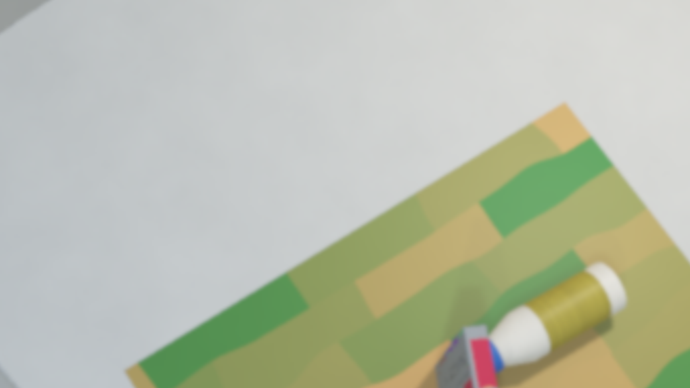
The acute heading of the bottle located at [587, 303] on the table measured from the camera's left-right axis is 31°.
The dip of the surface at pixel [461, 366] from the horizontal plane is 89°.
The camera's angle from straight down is 23°.
